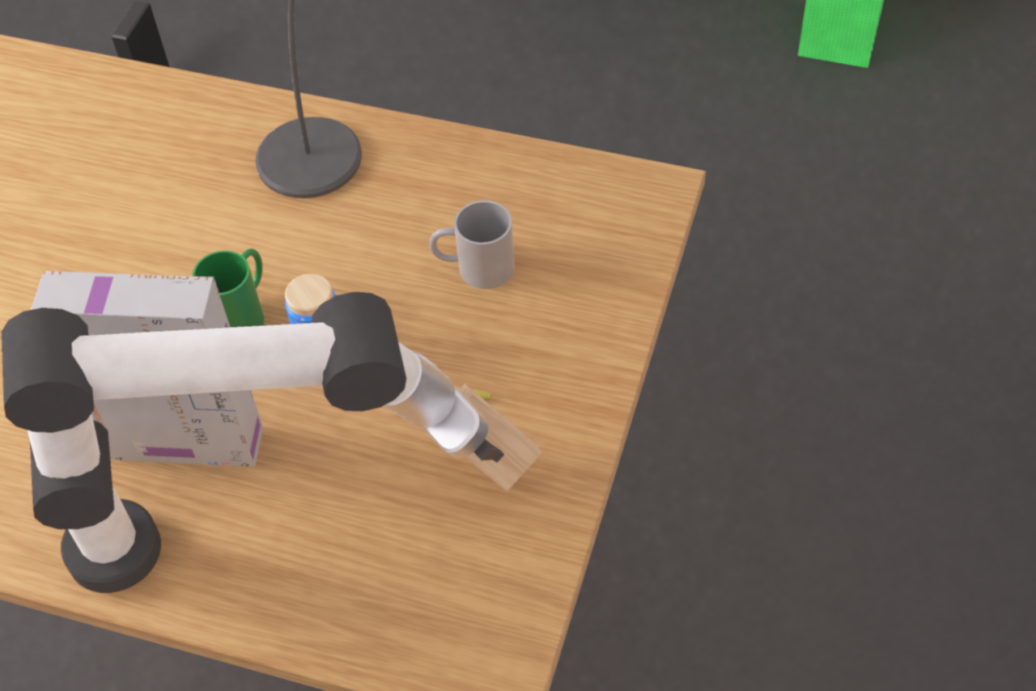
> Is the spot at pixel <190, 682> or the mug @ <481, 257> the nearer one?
mug @ <481, 257>
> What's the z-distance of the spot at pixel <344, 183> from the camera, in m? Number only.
2.14
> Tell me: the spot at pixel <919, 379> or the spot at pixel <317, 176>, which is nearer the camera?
spot at pixel <317, 176>
